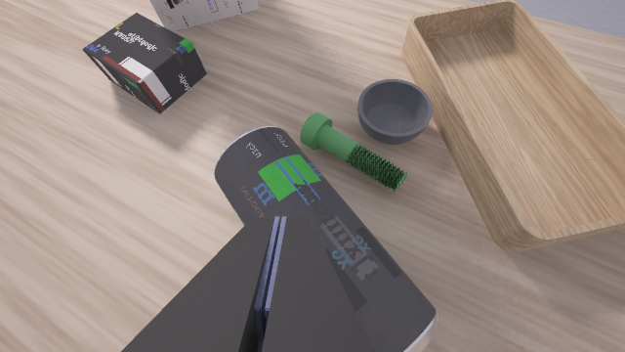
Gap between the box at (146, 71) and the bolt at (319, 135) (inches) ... 5
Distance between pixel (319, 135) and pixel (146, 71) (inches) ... 5
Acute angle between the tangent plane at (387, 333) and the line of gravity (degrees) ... 87
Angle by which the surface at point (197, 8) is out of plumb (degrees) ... 0
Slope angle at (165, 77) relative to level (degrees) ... 90
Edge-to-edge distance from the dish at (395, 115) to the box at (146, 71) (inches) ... 5
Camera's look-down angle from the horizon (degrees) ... 63
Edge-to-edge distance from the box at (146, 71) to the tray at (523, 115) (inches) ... 7
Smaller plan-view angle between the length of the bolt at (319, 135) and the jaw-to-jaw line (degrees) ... 37
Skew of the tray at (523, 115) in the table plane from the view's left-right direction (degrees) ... 79
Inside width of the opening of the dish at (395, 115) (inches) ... 2
